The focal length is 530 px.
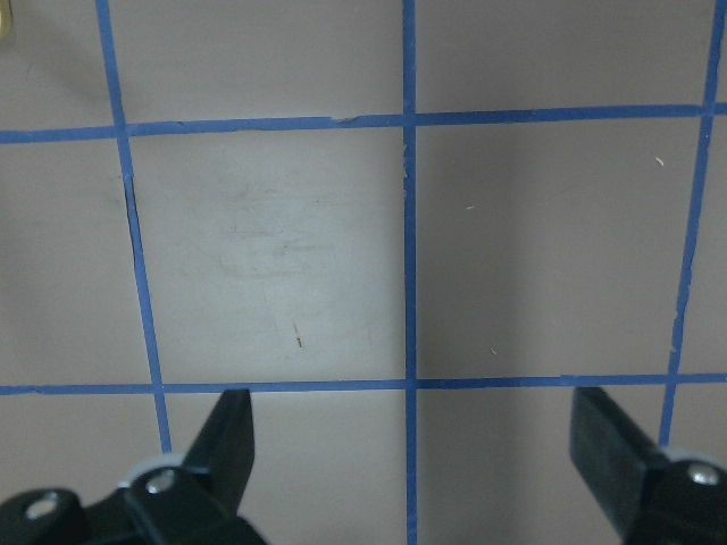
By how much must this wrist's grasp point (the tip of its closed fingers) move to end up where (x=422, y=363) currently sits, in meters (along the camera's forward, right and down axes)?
(0.330, 0.034, 0.047)

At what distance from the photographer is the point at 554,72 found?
1.378ft

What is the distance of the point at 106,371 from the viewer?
49.8 cm

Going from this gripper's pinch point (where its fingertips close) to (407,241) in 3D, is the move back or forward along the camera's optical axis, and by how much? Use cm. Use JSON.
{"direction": "forward", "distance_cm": 30.0}

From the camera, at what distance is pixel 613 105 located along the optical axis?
1.395 feet

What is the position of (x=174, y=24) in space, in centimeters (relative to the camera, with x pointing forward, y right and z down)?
(41.7, -15.6, -19.4)

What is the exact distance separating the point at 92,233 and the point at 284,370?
208 millimetres

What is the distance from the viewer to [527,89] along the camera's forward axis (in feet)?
1.390

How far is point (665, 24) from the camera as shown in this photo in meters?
0.409

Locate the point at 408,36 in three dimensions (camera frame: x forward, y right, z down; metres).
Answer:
(0.416, 0.028, -0.183)

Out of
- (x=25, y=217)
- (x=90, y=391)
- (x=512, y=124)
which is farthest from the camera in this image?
(x=90, y=391)

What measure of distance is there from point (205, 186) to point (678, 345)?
44.2 cm

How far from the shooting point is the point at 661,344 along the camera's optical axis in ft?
1.570

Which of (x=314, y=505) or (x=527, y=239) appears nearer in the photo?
(x=527, y=239)

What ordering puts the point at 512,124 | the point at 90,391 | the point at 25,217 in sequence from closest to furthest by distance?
the point at 512,124
the point at 25,217
the point at 90,391

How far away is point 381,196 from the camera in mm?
449

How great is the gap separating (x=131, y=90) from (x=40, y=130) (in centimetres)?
8.6

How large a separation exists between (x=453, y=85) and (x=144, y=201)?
276 mm

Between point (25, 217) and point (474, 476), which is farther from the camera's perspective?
point (474, 476)

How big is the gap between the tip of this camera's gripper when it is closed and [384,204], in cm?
30.7

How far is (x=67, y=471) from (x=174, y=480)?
1.739 feet

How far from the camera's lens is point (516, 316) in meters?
0.475

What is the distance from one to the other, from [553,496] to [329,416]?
0.773 ft

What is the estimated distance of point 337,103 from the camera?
1.412 ft

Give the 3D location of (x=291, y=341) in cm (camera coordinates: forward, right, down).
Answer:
(48.6, -7.4, 6.5)

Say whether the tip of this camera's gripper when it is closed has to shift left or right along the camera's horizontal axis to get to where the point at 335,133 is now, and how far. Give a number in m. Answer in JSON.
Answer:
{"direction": "left", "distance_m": 0.042}

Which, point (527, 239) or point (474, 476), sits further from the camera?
point (474, 476)
